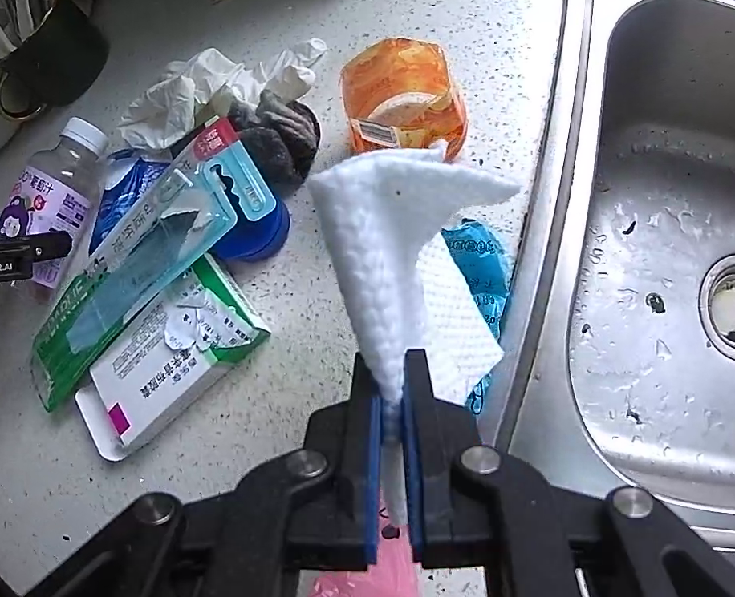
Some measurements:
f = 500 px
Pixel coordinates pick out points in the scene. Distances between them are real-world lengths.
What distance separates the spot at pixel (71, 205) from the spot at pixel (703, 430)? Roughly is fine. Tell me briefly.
Best guess: 55 cm.
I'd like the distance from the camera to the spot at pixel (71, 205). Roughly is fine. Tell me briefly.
Depth: 29 cm.
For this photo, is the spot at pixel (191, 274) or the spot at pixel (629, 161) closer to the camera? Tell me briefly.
The spot at pixel (191, 274), it seems.
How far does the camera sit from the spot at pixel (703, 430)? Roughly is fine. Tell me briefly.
35 cm, roughly.
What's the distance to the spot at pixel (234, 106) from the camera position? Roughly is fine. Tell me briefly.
26 cm from the camera.
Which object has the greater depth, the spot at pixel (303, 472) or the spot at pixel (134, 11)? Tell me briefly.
The spot at pixel (134, 11), it's more distant.
